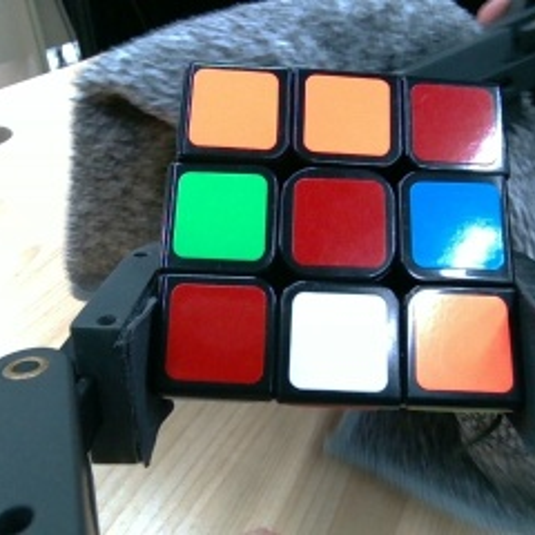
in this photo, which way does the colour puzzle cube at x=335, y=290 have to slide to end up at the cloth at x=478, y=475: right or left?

right

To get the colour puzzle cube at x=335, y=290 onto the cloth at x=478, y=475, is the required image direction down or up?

down

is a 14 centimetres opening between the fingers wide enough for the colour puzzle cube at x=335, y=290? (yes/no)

yes

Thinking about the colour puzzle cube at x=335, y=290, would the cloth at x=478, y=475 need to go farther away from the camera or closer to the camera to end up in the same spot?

closer

